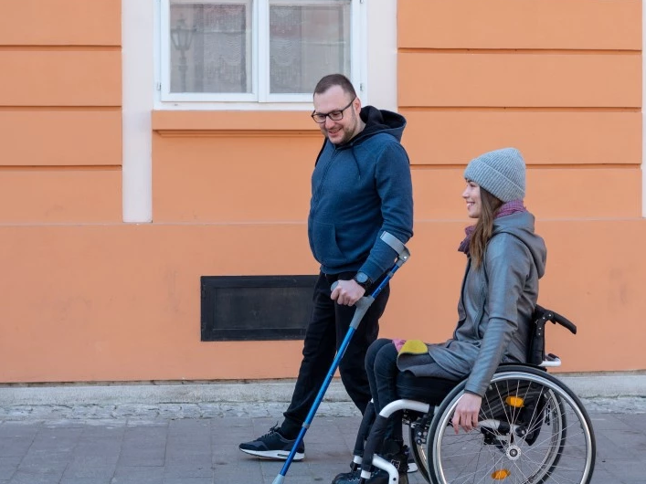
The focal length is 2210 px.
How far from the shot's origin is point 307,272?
43.6 feet

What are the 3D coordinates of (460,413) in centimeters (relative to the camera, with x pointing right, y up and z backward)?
(51, -63, -816)

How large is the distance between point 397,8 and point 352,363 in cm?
371

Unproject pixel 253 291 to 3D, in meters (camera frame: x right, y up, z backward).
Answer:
(-0.41, -0.30, -13.23)

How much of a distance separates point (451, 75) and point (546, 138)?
72cm

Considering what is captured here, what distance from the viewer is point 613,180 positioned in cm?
1376

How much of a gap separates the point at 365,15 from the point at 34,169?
2.21 metres

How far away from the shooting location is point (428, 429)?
27.6ft

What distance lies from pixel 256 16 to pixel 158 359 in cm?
218

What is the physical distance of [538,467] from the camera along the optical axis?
29.3ft

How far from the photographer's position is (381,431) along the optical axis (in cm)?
853

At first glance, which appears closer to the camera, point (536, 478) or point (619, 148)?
point (536, 478)

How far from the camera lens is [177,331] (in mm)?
13170

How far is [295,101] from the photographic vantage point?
13.4m

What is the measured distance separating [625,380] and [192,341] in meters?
2.73

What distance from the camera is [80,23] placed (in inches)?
512

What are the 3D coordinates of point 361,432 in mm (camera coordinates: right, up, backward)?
(155, -772, -8966)

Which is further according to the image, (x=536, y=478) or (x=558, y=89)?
(x=558, y=89)

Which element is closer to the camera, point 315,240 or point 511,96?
point 315,240

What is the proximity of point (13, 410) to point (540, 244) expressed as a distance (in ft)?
16.7

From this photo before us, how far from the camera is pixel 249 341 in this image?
43.5 feet
